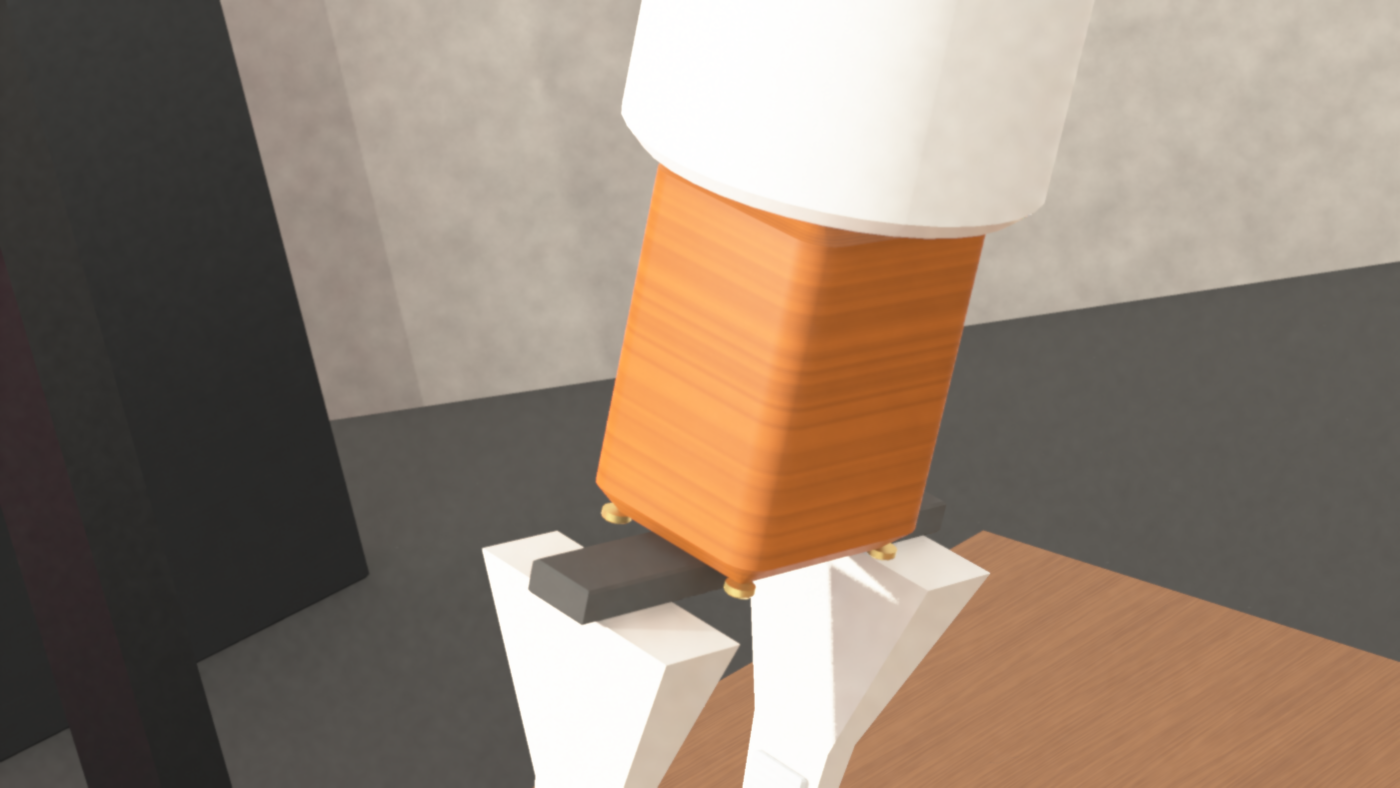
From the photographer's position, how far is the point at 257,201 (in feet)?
10.38

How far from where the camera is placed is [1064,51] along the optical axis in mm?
451

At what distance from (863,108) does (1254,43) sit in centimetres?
315.9

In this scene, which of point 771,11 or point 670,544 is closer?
point 771,11

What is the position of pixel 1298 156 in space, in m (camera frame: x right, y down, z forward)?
(0.698, -0.277, 3.565)

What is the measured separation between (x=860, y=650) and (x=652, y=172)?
3132 mm

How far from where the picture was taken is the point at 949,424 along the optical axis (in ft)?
11.23

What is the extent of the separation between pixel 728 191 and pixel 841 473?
0.05 m

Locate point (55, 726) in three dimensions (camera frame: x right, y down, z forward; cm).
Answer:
(-66.0, 34.1, 313.0)

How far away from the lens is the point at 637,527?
10.923ft

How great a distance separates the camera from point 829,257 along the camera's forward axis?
0.45m

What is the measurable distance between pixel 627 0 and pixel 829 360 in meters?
3.12

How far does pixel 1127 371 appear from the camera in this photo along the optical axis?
3463 mm

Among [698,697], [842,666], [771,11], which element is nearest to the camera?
[771,11]

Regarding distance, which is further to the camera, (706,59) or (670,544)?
(670,544)

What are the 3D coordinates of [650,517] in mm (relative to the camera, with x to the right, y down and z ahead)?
(-8, 20, 483)

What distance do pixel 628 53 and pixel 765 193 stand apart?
3.15 metres

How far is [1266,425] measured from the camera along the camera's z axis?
326.1 cm

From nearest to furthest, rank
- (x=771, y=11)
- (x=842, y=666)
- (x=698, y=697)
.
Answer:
(x=771, y=11) → (x=698, y=697) → (x=842, y=666)

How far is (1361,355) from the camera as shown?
3380mm

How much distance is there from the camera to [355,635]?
10.552 feet
